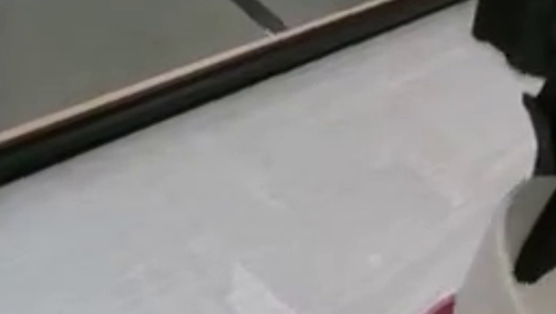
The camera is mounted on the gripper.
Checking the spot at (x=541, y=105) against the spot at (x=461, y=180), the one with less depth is the spot at (x=541, y=105).
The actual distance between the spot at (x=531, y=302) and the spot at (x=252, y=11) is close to 215.6 cm.
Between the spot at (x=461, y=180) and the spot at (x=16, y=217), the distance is 33.6 cm.
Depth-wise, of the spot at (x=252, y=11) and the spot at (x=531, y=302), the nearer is the spot at (x=531, y=302).
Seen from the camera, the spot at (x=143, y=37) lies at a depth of 215.6 cm.
